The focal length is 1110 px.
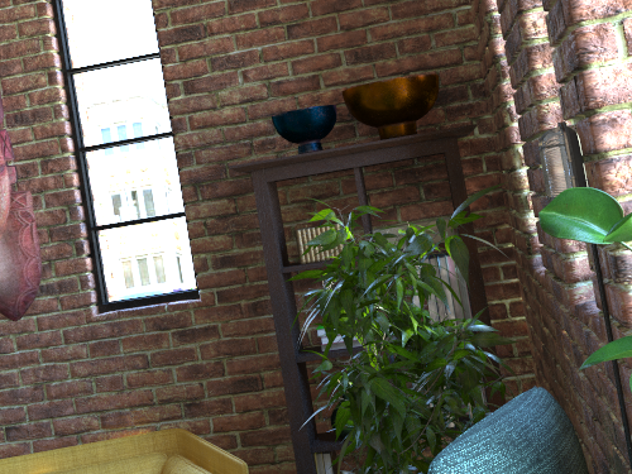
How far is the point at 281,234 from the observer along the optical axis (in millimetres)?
3889

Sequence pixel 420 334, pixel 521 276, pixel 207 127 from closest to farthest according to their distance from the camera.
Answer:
pixel 420 334 → pixel 521 276 → pixel 207 127

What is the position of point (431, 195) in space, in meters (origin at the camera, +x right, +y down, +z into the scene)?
(0.41, -0.15, 4.02)

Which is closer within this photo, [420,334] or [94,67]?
[420,334]

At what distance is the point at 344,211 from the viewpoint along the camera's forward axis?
13.3ft

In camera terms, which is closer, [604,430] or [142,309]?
[604,430]

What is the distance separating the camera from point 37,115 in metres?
4.15

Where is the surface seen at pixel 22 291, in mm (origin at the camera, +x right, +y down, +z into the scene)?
(-1108, 207, 4151)

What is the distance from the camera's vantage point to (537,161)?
255cm

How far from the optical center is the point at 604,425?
219 cm

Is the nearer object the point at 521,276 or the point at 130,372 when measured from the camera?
the point at 521,276

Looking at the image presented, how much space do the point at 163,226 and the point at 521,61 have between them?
206 centimetres

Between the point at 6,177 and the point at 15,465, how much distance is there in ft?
3.48

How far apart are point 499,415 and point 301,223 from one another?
2.16 metres

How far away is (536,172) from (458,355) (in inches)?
19.3

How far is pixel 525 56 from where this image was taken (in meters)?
2.41

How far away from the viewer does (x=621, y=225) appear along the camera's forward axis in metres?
1.07

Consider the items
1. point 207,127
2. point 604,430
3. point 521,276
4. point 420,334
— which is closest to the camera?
point 604,430

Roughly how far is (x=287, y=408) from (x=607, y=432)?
1.73 metres

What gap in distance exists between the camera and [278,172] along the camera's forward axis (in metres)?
3.73

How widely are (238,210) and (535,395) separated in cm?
212

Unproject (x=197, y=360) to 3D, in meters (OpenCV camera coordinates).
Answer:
(-0.44, 0.46, 4.15)

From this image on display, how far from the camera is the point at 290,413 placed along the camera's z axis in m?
3.76
